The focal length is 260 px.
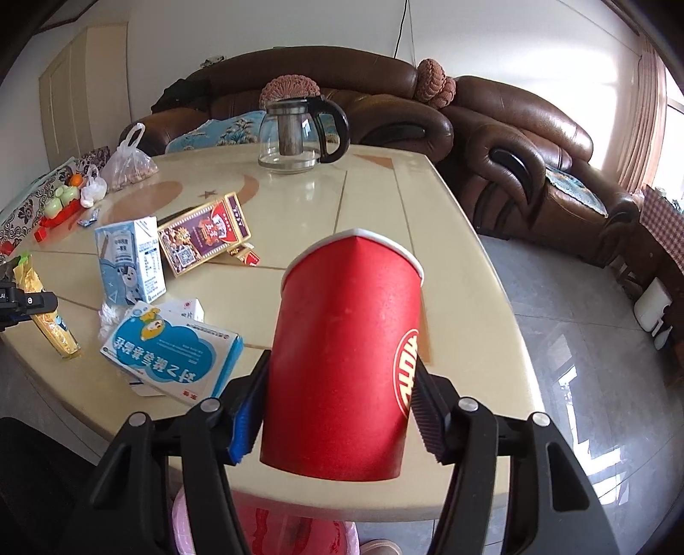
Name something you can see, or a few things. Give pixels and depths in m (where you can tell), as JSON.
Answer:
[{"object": "upside-down red paper cup", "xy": [346, 354], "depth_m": 0.081}, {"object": "glass teapot", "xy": [299, 132]}, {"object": "purple box", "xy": [205, 233], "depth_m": 0.259}]

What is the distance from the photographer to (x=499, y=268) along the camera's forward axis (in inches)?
41.70

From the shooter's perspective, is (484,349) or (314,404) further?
(484,349)

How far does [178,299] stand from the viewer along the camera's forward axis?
238 millimetres

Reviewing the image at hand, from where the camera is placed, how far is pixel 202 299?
0.241 m

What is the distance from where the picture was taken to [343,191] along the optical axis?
1.400ft

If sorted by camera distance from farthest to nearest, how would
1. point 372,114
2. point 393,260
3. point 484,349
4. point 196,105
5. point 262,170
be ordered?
1. point 196,105
2. point 372,114
3. point 262,170
4. point 484,349
5. point 393,260

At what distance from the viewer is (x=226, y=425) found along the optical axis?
0.066m

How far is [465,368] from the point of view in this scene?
0.662 feet

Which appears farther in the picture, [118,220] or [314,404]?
[118,220]

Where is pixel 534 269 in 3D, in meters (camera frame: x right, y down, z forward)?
(1.016, -0.101, 1.084)

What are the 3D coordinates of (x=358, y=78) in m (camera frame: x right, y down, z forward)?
(0.124, -1.284, 1.221)

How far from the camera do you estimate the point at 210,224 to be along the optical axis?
0.852ft

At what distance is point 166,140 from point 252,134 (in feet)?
1.885

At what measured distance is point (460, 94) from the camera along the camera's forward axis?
47.89 inches

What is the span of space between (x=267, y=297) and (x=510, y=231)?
55.09 inches

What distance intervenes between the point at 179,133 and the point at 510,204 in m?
1.860

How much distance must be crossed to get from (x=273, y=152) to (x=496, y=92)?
5.526 feet
